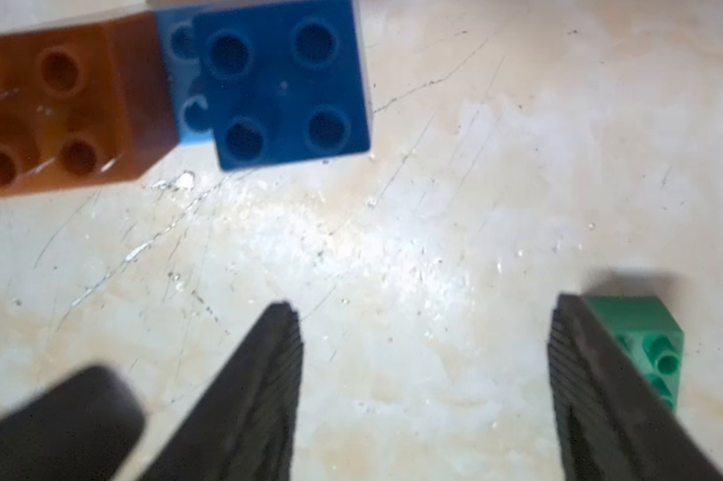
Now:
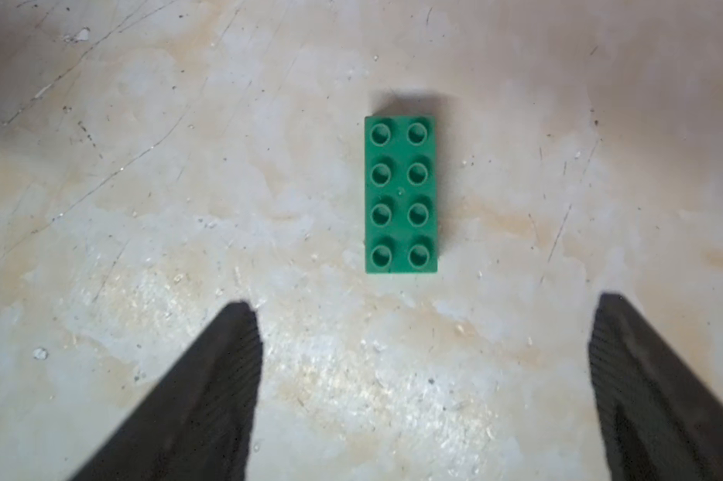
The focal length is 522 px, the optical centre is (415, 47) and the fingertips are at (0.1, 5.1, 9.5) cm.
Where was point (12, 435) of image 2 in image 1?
out of view
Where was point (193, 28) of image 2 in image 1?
[342, 179]
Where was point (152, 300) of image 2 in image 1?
out of view
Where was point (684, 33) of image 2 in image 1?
out of view
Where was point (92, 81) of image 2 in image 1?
[205, 242]
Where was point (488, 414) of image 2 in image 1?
out of view
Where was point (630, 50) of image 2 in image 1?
out of view
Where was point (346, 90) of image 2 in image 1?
[549, 265]
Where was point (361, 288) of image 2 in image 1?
[554, 475]
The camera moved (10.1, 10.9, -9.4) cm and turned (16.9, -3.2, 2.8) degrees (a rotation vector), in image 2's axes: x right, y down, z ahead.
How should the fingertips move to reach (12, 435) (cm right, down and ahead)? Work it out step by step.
Same point in image 1: out of view, so can't triangulate
Depth by eye ≈ 24.4 cm
Right of the camera ≈ -18.9 cm
Down from the camera ≈ 17.0 cm
Offset = (right, down, depth) - fingertips = (-18.9, 17.0, 24.4) - (0.1, 5.1, 9.5) = (-19.0, 11.9, 14.9) cm
Between the fingers? no
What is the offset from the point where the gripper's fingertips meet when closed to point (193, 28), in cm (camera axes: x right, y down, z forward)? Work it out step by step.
Same point in image 1: (342, 179)
Lens distortion: small
With the camera's turn undone = (342, 179) rotated by (-16.9, 3.2, -2.8) degrees = (375, 364)
Shift in y = 364 - 28 = 336 px
Pixels from centre = 364 - 47 = 317 px
Depth = (focal length * move down - pixels from centre * move ahead) / shift = (522 * 10.9 - 317 * (-9.4)) / 336 = (5689.8 - (-2979.8)) / 336 = 8669.6 / 336 = 25.8 cm
Right of the camera = (x - centre x) * depth / focal length = (193 - 415) * 25.8 / 522 = -11.0 cm
Down from the camera = (y - centre y) * depth / focal length = (28 - 47) * 25.8 / 522 = -0.9 cm
Offset = (right, down, depth) - fingertips = (-11.0, -0.9, 25.8) - (0.1, 5.1, 9.5) = (-11.1, -6.0, 16.3) cm
Between the fingers? no
